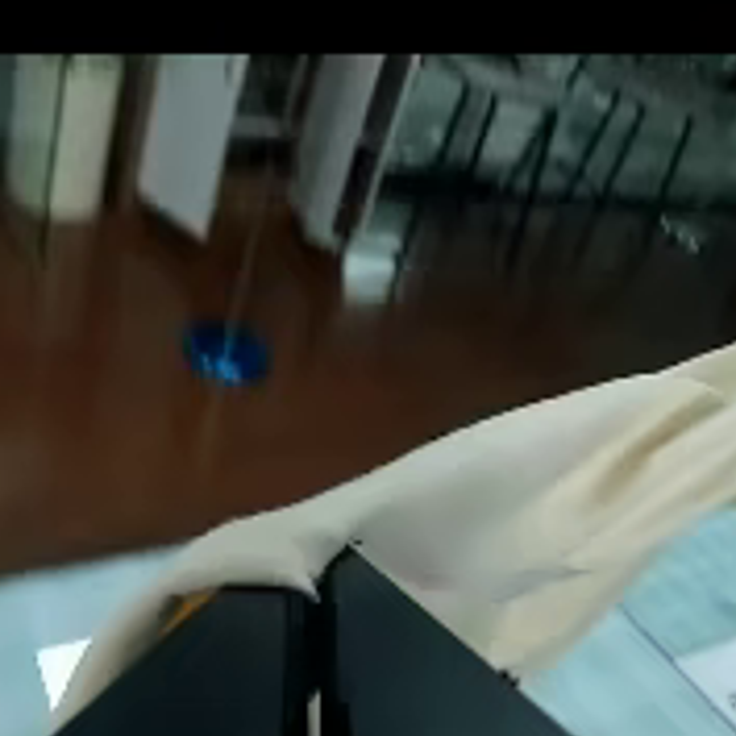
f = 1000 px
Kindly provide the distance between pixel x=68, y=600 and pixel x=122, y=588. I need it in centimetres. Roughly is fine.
Somewhere around 5 centimetres.
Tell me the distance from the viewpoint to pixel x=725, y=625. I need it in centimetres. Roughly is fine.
Depth: 109 centimetres.
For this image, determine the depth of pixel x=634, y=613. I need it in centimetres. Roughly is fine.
It's roughly 104 centimetres from the lens.
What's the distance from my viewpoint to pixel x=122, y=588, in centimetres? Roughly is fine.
83 centimetres or so.
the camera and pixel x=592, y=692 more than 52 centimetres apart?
yes
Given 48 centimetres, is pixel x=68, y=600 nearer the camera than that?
no
